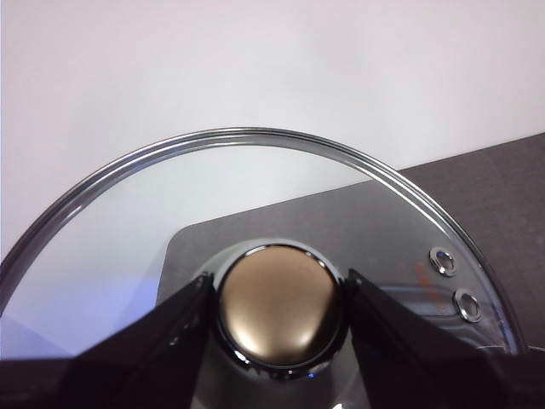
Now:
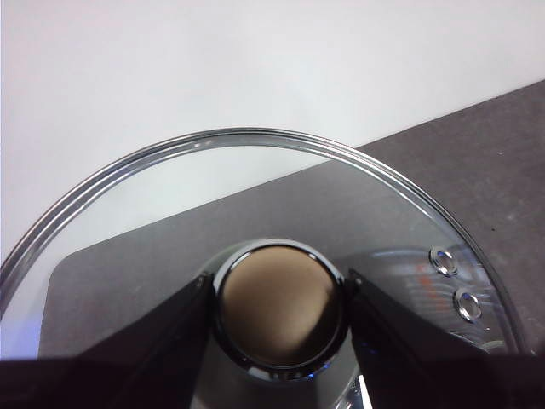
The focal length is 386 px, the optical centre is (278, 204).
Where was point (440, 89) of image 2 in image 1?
out of view
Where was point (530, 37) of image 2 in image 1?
out of view
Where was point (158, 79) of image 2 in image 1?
[282, 74]
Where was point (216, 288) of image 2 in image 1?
on the gripper
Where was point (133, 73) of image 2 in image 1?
[261, 68]
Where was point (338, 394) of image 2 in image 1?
hidden
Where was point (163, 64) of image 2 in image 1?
[289, 59]
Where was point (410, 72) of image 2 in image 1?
out of view
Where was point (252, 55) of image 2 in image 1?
[374, 52]
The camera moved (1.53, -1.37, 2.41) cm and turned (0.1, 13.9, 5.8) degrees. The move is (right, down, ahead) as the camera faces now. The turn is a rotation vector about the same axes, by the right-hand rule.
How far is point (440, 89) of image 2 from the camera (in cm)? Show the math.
Same point in image 1: out of view, so can't triangulate
Depth by eye ≈ 74.9 cm
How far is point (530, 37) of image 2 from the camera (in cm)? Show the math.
Same point in image 1: out of view, so can't triangulate
Depth by eye ≈ 71.1 cm
